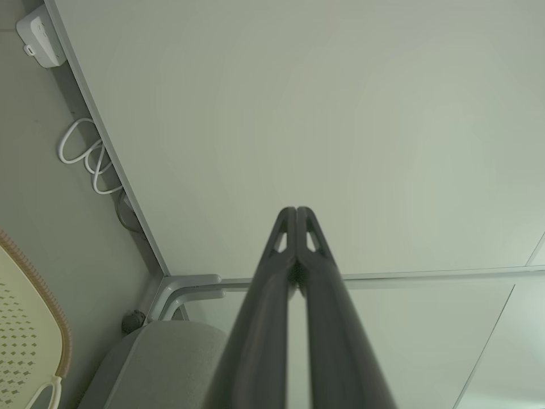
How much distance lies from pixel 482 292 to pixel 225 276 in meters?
0.865

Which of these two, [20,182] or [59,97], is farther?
[59,97]

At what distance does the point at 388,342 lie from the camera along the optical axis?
3.552 feet

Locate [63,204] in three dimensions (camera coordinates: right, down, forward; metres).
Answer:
(-0.461, 0.000, 0.653)

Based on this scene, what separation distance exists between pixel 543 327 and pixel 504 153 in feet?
2.642

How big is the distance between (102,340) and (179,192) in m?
0.422

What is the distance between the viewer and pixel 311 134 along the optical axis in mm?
633

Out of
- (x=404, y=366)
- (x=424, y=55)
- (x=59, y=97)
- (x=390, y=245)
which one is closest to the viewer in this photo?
(x=424, y=55)

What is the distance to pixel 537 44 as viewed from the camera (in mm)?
473

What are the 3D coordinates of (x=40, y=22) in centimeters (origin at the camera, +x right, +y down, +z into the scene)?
(-45.4, -35.5, 54.9)

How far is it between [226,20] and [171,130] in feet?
0.875

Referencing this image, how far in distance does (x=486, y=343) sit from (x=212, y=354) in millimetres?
1098

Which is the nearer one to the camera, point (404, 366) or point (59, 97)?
point (59, 97)

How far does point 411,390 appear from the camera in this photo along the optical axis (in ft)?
4.289

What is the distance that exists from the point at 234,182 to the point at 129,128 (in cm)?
26.7

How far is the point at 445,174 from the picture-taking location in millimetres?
657

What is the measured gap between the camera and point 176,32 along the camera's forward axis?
0.538 metres

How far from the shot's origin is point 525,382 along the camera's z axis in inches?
45.19

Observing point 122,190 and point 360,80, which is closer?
point 360,80

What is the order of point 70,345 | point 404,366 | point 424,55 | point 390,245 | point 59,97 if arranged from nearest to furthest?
point 70,345 → point 424,55 → point 59,97 → point 390,245 → point 404,366

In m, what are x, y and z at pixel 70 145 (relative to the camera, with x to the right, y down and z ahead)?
(-0.463, -0.136, 0.672)

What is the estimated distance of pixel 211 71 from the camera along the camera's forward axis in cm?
57.4

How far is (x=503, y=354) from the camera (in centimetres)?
103.6
